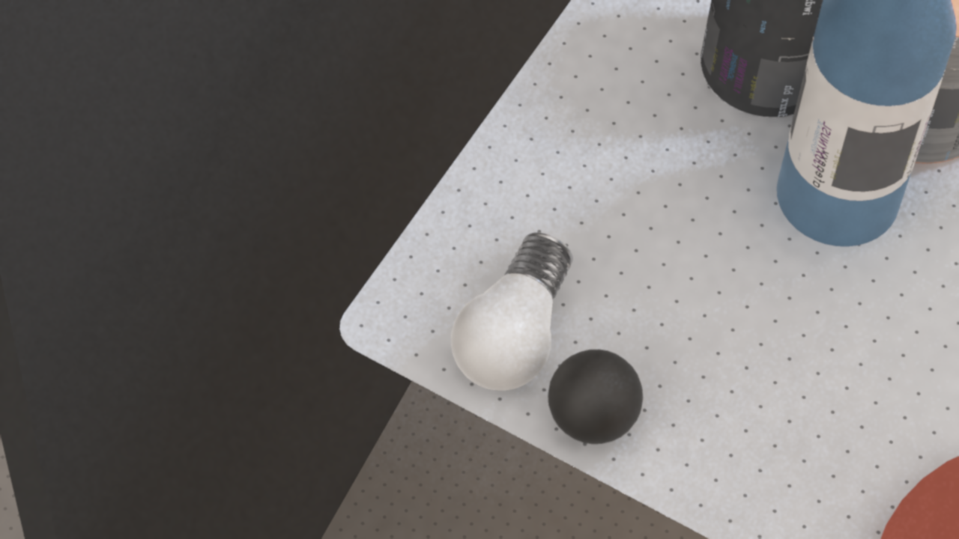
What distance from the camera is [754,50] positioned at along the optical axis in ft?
4.052

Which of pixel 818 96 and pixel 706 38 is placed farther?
pixel 706 38

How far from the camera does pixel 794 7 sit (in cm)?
120.2

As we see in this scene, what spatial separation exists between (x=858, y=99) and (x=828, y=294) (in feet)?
0.393

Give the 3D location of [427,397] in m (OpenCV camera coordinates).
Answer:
(-0.038, 0.093, 1.886)

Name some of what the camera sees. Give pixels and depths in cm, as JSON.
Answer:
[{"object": "bulb", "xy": [512, 317], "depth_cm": 116.1}]

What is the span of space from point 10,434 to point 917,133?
1.428ft

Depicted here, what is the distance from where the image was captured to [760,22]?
3.992 feet

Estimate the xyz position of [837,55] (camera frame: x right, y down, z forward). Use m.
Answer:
(0.156, -0.093, 1.134)

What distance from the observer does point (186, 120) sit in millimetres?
1202

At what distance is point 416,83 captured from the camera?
1.565 meters

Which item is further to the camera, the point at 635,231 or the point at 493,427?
the point at 493,427

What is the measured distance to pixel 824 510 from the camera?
1.167m

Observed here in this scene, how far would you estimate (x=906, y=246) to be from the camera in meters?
1.245

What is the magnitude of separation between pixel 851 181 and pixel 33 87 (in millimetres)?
391

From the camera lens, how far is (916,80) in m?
1.133

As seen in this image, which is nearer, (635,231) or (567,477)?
(635,231)

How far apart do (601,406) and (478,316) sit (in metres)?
0.069
